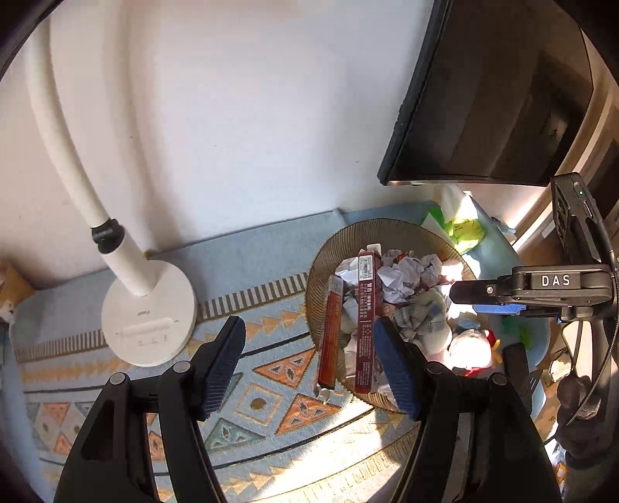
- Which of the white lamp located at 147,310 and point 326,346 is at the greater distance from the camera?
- The white lamp located at 147,310
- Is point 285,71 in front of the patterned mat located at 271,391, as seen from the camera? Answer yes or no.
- Yes
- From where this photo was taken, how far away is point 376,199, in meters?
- ~0.373 m
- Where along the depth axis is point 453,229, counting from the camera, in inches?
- ~13.9 in
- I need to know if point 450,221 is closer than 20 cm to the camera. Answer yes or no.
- No
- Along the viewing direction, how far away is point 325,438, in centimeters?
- ~21.4 cm
